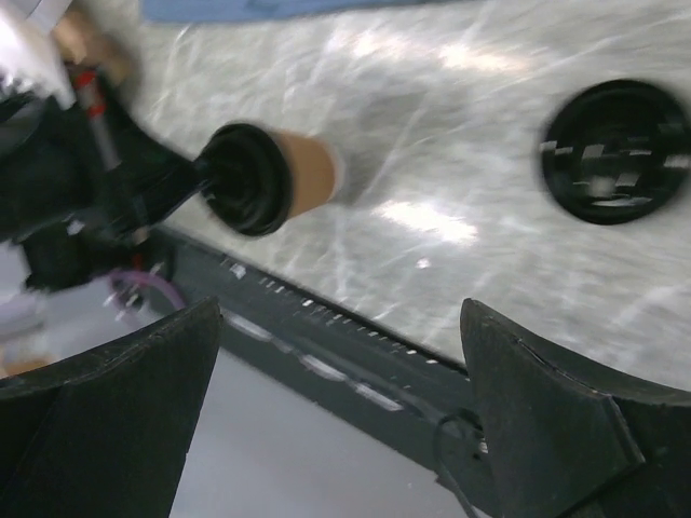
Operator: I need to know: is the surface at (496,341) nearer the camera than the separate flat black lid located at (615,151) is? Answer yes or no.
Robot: yes
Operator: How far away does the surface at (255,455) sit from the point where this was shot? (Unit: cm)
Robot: It's 55cm away.
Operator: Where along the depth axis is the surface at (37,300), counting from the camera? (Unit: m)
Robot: I'd estimate 0.79m.
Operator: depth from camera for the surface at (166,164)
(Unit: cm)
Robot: Somewhere near 29cm.
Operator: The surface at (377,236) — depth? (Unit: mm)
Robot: It's roughly 390mm from the lens.
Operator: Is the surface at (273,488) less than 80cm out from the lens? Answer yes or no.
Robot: yes
